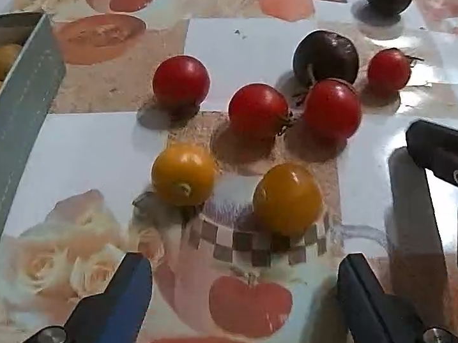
Operator: Estimate the yellow tomato located at (183, 170)'s real width, not how big it looks in the image. Reply in plain English.
Robot: Around 21mm, I'd say.
Operator: Please tell me the depth of the yellow tomato located at (183, 170) as seen from the camera. Reply in plain English.
Robot: Roughly 124mm from the viewpoint.
